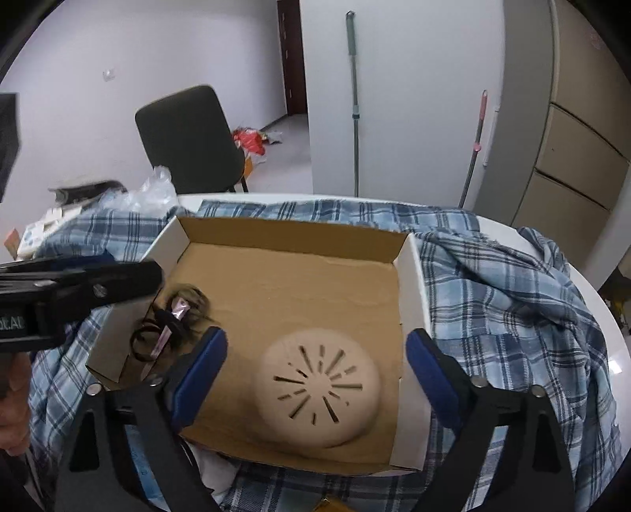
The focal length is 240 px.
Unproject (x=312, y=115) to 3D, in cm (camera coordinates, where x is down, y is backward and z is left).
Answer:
(-75.4, -107.5, 0.9)

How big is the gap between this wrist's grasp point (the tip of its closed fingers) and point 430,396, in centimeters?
7.0

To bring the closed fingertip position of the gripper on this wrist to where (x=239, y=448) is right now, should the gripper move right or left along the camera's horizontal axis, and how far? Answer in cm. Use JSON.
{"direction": "left", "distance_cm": 4.5}

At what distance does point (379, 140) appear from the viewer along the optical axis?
106.8 centimetres

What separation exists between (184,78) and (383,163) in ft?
6.159

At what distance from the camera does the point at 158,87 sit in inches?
48.20

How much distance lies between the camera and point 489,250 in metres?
0.190

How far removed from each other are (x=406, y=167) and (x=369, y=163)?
0.639 ft

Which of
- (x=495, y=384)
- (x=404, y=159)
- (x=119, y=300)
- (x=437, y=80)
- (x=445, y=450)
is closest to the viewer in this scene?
(x=119, y=300)

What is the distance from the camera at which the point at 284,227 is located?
218 millimetres

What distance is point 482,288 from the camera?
0.596 feet

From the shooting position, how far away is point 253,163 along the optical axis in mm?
2198

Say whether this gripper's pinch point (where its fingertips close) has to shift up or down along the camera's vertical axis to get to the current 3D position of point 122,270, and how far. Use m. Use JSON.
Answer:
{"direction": "up", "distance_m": 0.033}

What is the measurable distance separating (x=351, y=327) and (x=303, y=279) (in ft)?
0.207

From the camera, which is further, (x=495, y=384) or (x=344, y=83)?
(x=344, y=83)

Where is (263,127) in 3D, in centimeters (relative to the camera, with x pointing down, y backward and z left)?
(-190.5, -296.2, 70.9)

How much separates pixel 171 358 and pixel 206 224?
13.6 centimetres

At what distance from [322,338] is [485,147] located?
4.204 ft

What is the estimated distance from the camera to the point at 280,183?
190.2 centimetres

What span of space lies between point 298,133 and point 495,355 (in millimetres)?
3195

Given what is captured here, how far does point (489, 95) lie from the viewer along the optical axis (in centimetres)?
69.0

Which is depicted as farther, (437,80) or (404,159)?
(404,159)

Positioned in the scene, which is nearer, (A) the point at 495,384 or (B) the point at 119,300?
(B) the point at 119,300

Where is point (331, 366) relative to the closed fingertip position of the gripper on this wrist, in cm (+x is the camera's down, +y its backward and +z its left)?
(3.1, -1.9, -1.0)

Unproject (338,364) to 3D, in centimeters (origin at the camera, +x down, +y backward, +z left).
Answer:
(6.6, -14.9, -1.6)

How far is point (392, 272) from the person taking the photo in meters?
0.218

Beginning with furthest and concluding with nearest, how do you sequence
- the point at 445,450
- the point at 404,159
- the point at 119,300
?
the point at 404,159
the point at 445,450
the point at 119,300
